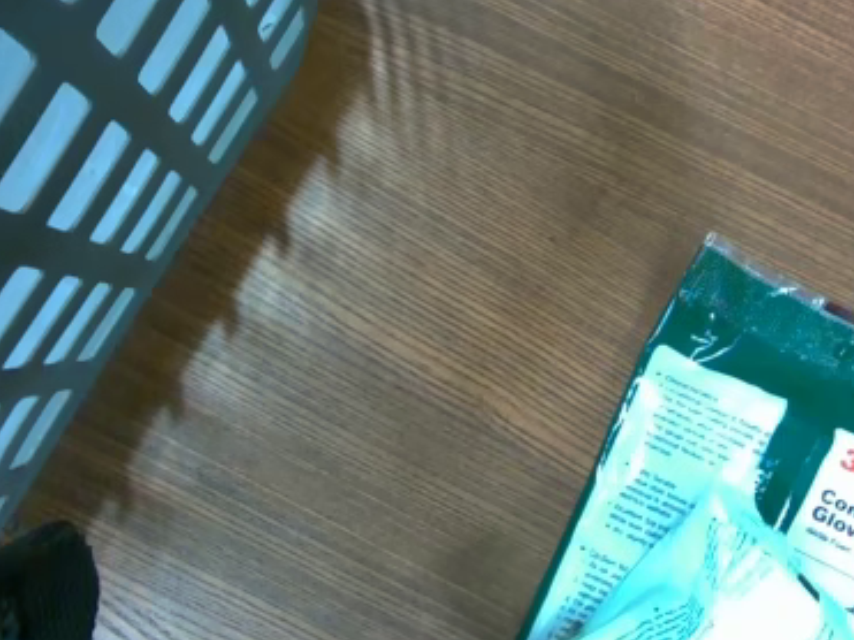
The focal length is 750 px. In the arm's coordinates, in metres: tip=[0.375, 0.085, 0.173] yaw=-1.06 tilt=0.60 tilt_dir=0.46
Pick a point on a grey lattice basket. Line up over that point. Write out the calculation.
Grey lattice basket: pixel (26, 40)
Going straight down, the gripper lands at: (464, 458)
Error right in the picture ≈ -0.073 m
Error up in the picture ≈ 0.078 m
Picture right, in the arm's axes = (cos(yaw), sin(yaw)) = (cos(-1.06), sin(-1.06)) = (0.489, -0.872)
Picture up, in the arm's axes = (-sin(yaw), cos(yaw)) = (0.872, 0.489)
Move = error right × picture right + error up × picture up = -0.073 × (0.489, -0.872) + 0.078 × (0.872, 0.489) = (0.032, 0.102) m
Goal = tip + move = (0.375, 0.085) + (0.032, 0.102) = (0.407, 0.187) m
Length of the move = √(0.032² + 0.102²) = 0.107 m
Lined up to begin with (within 0.02 m)? 0.107 ≥ 0.02, so no
